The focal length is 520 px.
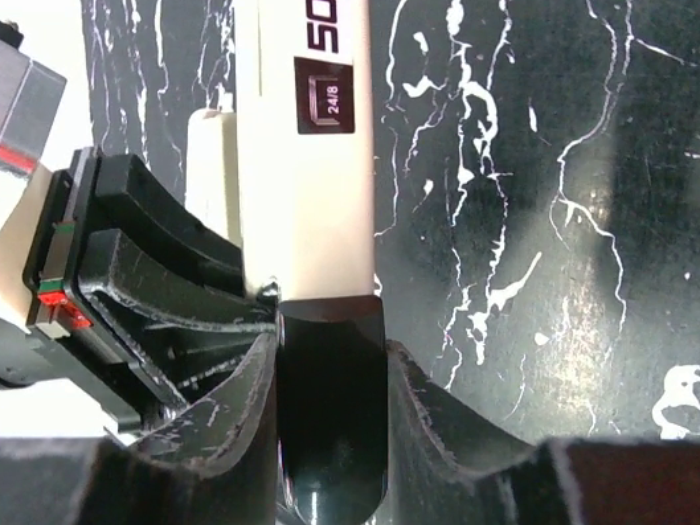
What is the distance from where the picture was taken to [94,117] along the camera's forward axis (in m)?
0.51

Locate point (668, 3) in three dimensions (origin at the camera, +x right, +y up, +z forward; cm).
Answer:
(11.0, 9.0, 18.3)

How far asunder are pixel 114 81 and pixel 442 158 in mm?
357

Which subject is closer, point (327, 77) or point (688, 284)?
point (327, 77)

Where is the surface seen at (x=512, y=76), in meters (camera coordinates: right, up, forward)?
(0.069, 0.079, 0.224)

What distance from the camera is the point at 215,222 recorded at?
0.35 metres

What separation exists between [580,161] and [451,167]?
0.06 m

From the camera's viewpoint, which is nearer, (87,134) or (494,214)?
(494,214)

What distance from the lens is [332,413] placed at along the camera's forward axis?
0.13 meters

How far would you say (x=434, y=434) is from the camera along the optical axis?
0.08m

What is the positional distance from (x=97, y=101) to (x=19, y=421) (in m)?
0.37

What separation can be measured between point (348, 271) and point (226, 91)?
0.27m

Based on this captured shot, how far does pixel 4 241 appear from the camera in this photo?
146 mm

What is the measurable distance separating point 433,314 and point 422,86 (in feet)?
0.37

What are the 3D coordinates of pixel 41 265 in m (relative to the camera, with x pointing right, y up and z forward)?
(-0.096, -0.001, 0.159)

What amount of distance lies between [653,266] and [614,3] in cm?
9.8

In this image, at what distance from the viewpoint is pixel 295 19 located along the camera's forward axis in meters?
0.12

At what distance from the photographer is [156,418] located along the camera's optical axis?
8.58 inches

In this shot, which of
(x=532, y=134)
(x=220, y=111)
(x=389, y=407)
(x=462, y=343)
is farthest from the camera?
(x=220, y=111)

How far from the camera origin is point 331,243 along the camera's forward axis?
130mm

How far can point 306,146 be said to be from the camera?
0.13 meters

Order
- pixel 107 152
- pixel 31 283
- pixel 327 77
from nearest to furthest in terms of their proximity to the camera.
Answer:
pixel 327 77 < pixel 31 283 < pixel 107 152

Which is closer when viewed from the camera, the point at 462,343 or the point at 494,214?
the point at 494,214
